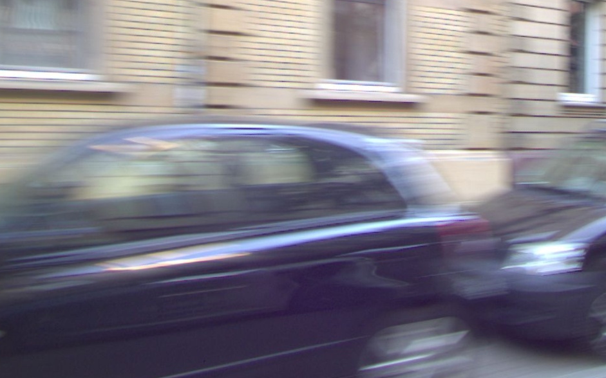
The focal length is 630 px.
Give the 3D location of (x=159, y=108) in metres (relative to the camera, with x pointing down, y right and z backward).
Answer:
(-0.91, -1.66, -7.55)

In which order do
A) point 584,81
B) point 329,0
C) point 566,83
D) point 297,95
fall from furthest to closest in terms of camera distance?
point 566,83 → point 584,81 → point 329,0 → point 297,95

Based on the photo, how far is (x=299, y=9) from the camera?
7984 mm

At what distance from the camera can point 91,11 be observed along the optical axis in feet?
24.0

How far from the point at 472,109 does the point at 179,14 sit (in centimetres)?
438

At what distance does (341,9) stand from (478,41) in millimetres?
2179

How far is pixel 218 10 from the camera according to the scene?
24.8 ft

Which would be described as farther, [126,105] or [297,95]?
[297,95]

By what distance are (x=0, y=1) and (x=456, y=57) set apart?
19.3ft

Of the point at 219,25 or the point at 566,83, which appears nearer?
the point at 219,25

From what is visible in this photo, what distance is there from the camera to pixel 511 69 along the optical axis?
9.42 metres

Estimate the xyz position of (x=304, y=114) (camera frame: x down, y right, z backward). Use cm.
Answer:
(-92, 3, -815)

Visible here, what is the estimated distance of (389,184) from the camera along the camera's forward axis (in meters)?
3.40

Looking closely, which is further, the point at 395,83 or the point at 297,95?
the point at 395,83

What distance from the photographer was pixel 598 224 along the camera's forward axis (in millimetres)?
4167

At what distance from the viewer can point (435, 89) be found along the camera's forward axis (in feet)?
29.2

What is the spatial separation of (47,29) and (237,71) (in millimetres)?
2185

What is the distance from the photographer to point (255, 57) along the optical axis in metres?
7.82

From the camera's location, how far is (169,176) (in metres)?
4.01

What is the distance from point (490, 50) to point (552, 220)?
18.4ft

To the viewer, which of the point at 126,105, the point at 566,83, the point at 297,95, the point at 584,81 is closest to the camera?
the point at 126,105

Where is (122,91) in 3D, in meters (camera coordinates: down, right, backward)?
(-1.07, -2.03, -7.34)

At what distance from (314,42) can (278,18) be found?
0.60m
